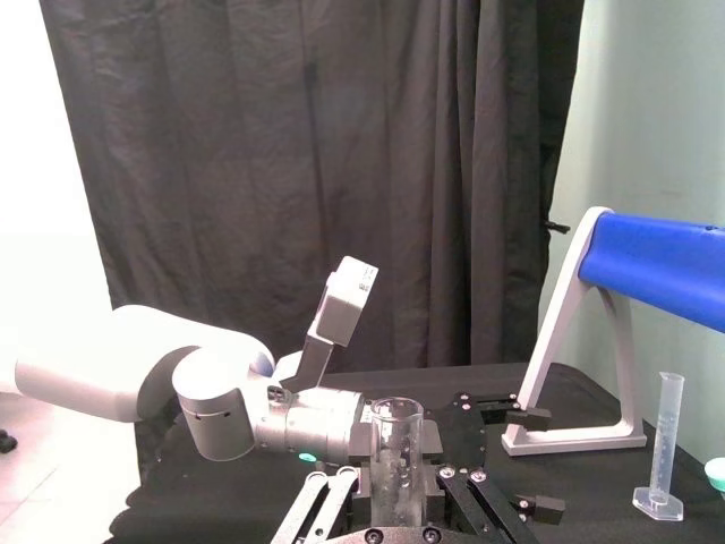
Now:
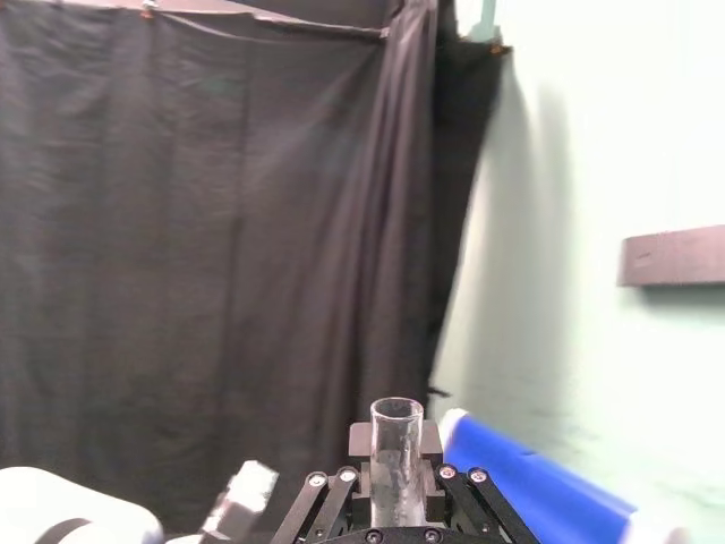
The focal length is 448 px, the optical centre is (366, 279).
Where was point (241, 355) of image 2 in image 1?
[339, 214]
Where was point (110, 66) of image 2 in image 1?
out of view
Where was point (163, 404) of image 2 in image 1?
[274, 272]
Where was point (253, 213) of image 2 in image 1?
[323, 55]
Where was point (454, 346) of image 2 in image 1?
[573, 175]
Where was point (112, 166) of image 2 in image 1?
[170, 33]
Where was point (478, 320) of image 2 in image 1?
[603, 136]
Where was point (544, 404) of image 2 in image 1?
[698, 215]
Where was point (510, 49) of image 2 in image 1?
out of view
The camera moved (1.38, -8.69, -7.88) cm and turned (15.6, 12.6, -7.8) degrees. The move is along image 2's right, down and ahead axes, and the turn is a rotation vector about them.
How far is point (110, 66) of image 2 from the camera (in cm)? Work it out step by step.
Same point in image 1: out of view, so can't triangulate
Estimated depth ≈ 124.0 cm
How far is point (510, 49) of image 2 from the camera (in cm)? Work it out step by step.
Same point in image 1: out of view, so can't triangulate
Estimated depth ≈ 129.4 cm
